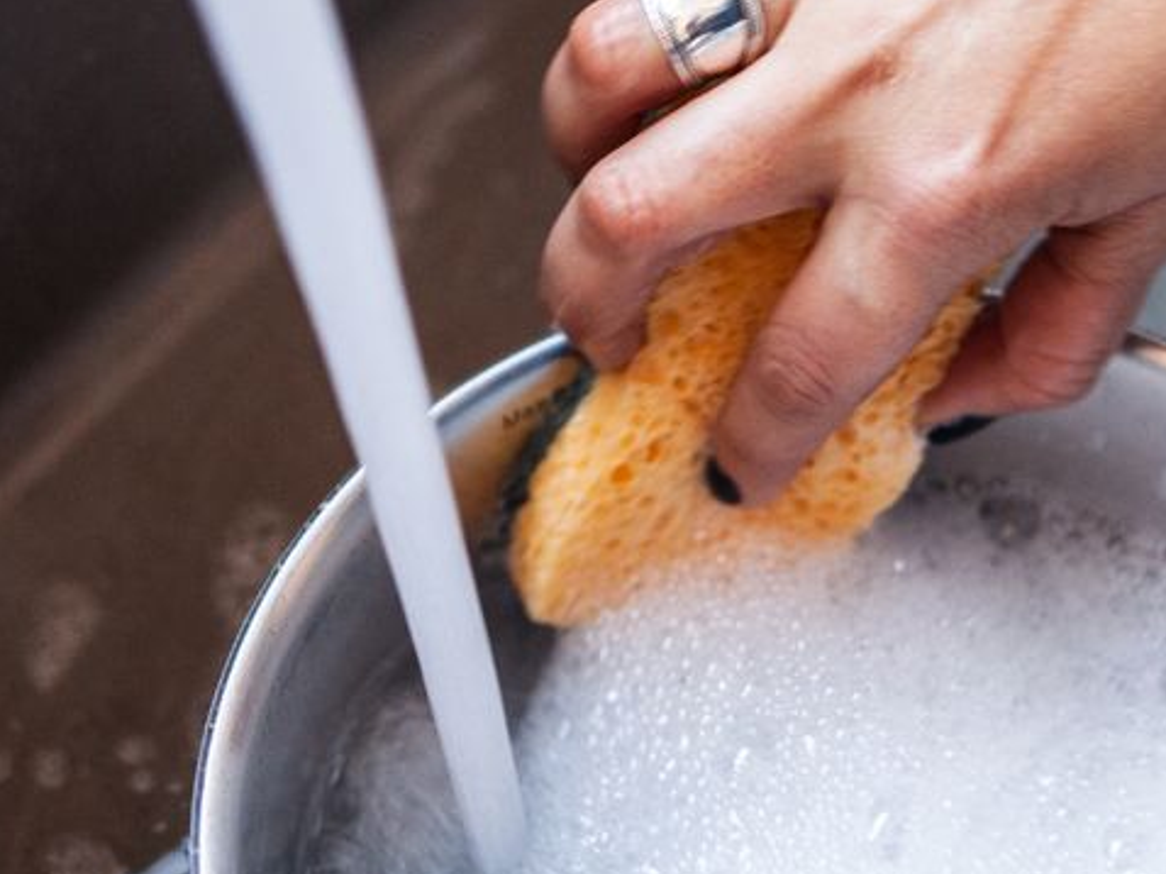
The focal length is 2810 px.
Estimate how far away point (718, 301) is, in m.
0.408
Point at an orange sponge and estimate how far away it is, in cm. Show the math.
Pixel: (667, 423)
Endpoints: (518, 572), (972, 291)
Size in the image = √((972 - 518)² + (572 - 291)²) = 534 px
Actual size ≈ 8.0 cm
Depth = focal length × actual size / size in the image = 2810 × 8.0 / 534 = 42.1 cm
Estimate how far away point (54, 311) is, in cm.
55.7
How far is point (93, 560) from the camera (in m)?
0.533
